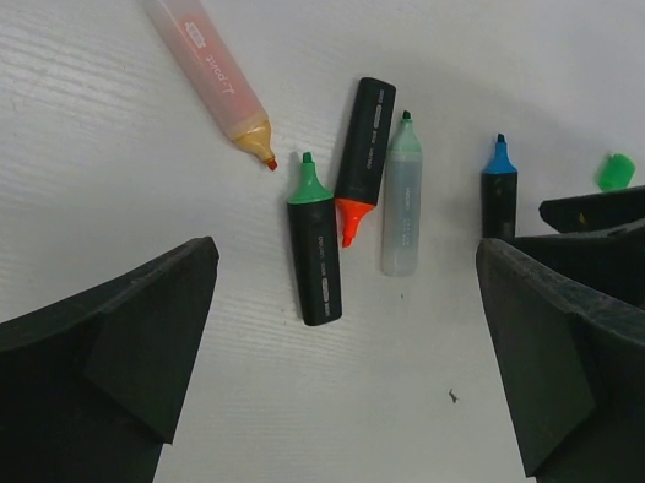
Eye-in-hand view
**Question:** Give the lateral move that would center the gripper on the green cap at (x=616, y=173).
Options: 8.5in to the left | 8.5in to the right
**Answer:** 8.5in to the right

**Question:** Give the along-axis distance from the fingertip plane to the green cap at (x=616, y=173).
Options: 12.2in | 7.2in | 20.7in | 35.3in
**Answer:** 7.2in

